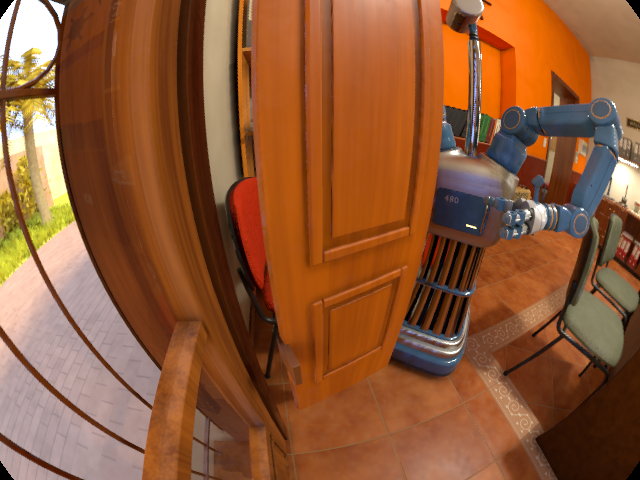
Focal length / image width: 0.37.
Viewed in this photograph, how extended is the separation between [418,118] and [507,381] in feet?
4.26

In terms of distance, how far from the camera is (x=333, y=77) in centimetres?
18.9

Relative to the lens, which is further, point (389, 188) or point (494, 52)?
point (494, 52)

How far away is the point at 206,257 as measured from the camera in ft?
0.86

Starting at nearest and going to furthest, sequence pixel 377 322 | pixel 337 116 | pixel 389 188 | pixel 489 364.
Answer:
pixel 337 116 → pixel 389 188 → pixel 377 322 → pixel 489 364

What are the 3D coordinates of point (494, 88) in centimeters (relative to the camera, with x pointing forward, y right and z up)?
(158.2, 180.3, 156.6)

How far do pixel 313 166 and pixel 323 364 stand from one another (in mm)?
353

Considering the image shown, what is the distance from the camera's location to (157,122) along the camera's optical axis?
14.0 centimetres

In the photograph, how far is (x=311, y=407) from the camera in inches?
31.69

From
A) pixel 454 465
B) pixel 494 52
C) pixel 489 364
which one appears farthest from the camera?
pixel 494 52

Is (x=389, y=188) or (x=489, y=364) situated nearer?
(x=389, y=188)

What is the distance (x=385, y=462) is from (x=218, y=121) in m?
1.46

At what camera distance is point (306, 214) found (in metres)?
0.25

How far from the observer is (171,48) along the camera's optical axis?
0.439 ft

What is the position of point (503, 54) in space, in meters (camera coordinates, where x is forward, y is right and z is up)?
(1.345, 1.919, 1.940)

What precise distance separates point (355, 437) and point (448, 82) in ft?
8.32

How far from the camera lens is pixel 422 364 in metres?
0.88

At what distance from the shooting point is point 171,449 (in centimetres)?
9.9

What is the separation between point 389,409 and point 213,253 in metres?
0.96

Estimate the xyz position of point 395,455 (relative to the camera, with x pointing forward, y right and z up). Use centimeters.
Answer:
(58.6, 28.5, -81.4)

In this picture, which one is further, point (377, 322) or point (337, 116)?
point (377, 322)

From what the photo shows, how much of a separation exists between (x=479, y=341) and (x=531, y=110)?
1.17 meters

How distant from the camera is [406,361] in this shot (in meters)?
0.92
